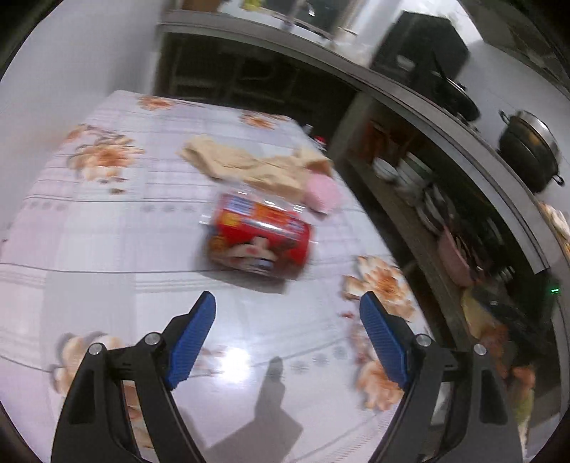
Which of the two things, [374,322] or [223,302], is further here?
[223,302]

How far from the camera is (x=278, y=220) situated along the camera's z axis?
0.19 metres

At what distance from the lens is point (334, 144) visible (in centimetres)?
106.5

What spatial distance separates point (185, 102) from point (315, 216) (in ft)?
1.57

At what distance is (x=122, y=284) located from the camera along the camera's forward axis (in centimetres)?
15.6

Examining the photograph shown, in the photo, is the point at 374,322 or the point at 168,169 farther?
the point at 168,169

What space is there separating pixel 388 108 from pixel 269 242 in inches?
41.63

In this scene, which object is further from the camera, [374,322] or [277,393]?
[277,393]

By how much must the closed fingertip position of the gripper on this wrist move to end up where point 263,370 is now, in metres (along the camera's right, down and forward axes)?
(-0.018, 0.076, 0.033)

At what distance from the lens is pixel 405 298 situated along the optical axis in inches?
11.30

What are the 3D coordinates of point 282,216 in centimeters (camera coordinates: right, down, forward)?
(-0.2, -2.2, 19.5)

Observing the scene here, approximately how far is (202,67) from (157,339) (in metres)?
1.53

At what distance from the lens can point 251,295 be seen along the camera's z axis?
0.678ft

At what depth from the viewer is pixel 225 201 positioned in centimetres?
18.0

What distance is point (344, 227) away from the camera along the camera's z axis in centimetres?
33.8

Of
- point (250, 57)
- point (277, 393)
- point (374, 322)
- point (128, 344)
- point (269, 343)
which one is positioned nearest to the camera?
point (374, 322)

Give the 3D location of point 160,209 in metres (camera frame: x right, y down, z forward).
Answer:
(-0.146, -0.037, 0.224)

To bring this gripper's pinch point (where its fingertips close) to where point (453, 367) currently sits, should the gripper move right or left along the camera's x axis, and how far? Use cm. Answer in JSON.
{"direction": "right", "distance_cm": 6.4}

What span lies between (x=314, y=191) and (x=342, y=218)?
2.86 inches

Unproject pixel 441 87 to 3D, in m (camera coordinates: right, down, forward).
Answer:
(0.694, -0.684, 0.598)

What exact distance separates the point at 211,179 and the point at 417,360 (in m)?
0.31

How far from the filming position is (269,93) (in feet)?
3.75

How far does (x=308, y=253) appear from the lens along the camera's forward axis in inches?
7.58

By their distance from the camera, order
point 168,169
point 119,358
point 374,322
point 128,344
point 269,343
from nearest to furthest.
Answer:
point 119,358 → point 374,322 → point 128,344 → point 269,343 → point 168,169

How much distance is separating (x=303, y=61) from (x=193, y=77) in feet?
2.40

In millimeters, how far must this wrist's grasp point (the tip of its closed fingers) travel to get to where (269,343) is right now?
79

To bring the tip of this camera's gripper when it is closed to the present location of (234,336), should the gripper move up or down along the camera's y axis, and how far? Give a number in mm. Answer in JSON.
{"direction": "down", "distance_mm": 48}
